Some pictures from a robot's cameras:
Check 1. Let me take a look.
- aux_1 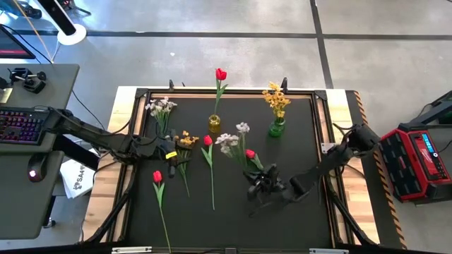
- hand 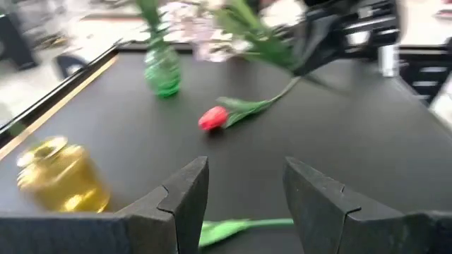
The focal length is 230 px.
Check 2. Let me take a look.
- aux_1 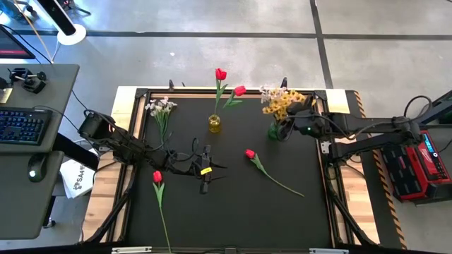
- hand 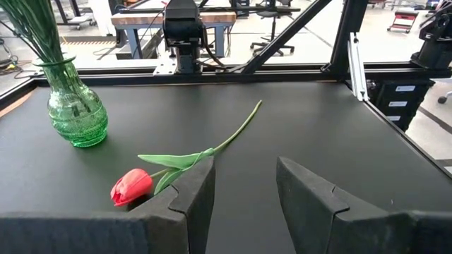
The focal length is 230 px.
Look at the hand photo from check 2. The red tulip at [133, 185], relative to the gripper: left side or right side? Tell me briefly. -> To bring the tool in line with the red tulip at [133, 185], nudge it left.
